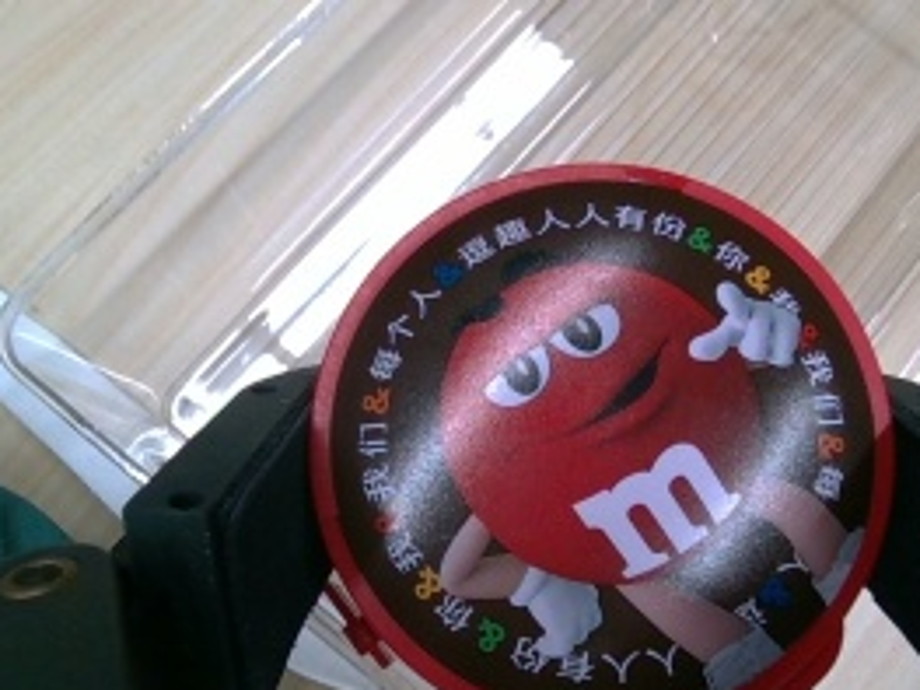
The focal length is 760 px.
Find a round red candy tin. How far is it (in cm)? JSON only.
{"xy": [603, 453], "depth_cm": 7.3}
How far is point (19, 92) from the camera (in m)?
0.238
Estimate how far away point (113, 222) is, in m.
0.232
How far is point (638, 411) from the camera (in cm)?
7.4
